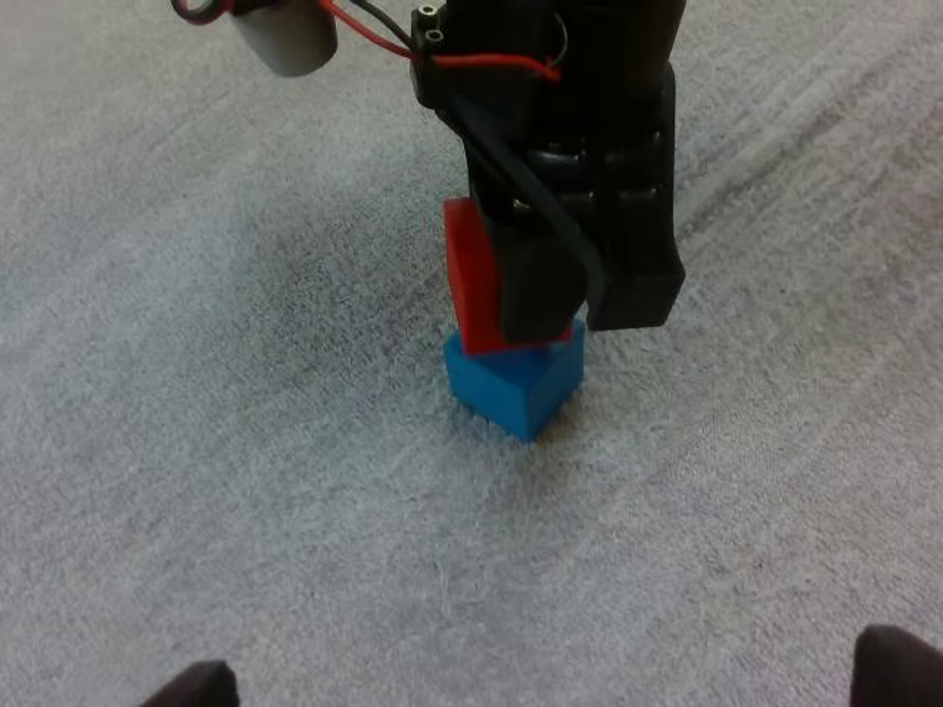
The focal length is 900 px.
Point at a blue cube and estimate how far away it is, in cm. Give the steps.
Position in the image: (516, 389)
Opposite edges: (453, 391), (581, 378)
Size in the image = sqrt((581 - 453)**2 + (391 - 378)**2) = 129 px
Real size ~ 5.4 cm
Distance = focal length * real size / size in the image = 900 * 5.4 / 129 = 37.7 cm
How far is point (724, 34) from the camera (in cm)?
45.9
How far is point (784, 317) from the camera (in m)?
0.382
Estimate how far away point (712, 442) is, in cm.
36.2
